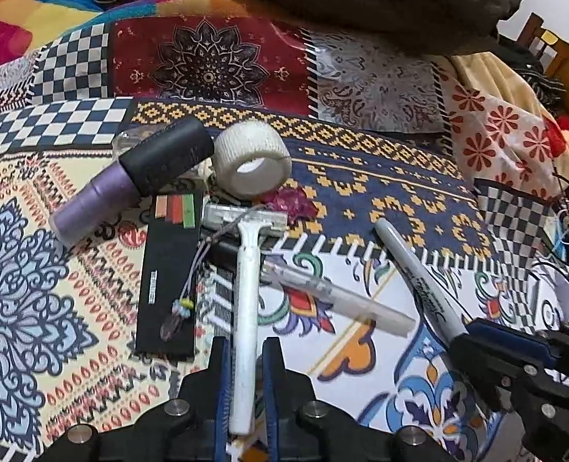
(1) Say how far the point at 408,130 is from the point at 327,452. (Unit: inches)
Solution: 12.9 in.
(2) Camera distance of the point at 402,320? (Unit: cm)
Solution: 15.1 cm.
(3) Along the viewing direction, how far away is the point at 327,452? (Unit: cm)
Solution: 5.7 cm.
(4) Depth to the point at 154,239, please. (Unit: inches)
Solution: 5.1 in.
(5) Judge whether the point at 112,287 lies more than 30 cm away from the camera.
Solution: No.
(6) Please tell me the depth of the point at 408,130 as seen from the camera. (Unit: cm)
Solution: 31.5 cm.
